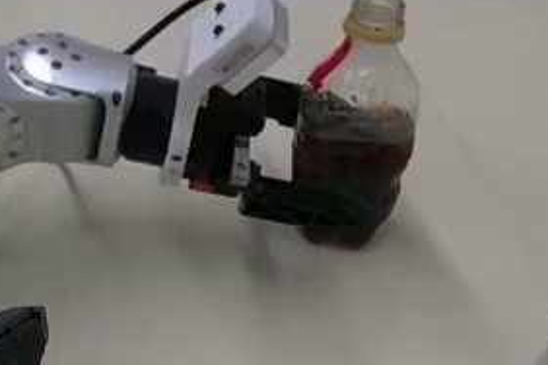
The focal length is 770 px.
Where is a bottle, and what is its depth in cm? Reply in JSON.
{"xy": [362, 96], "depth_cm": 40.3}
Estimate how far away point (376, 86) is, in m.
0.40
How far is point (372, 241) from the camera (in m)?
0.48
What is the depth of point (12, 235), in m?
0.46
